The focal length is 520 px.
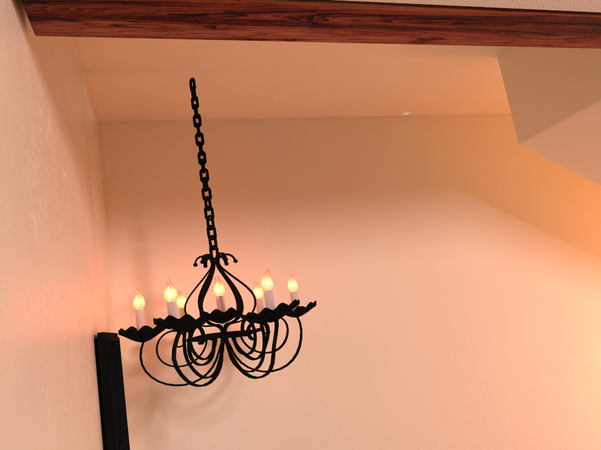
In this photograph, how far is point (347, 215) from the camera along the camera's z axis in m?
2.30

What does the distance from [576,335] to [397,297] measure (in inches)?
36.5

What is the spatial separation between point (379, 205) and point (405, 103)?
48cm

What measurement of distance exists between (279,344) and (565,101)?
4.46 feet

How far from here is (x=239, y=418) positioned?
2030mm

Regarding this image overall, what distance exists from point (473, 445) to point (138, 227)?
66.6 inches

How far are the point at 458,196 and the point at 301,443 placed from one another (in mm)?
1323

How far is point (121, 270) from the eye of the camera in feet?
6.59

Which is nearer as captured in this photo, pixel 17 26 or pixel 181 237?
pixel 17 26

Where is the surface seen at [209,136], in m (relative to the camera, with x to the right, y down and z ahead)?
(-0.39, -0.47, 2.22)

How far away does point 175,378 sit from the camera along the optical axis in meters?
1.99

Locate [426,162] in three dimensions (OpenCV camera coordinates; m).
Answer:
(0.60, -0.39, 2.46)

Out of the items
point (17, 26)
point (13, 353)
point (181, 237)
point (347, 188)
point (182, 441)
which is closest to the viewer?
point (13, 353)

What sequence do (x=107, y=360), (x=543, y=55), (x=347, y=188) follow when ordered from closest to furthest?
1. (x=107, y=360)
2. (x=543, y=55)
3. (x=347, y=188)

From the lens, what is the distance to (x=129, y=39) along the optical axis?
62.5 inches

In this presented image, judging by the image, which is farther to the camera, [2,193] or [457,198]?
[457,198]

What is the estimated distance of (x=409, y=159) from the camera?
2.44m

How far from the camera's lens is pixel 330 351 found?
2161mm

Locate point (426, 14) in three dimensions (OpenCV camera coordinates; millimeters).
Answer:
(241, -444, 997)

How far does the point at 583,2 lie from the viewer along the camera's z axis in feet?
3.44

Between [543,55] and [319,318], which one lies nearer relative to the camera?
[543,55]

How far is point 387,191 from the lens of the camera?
2.37 metres

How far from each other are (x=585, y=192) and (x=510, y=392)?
1113mm
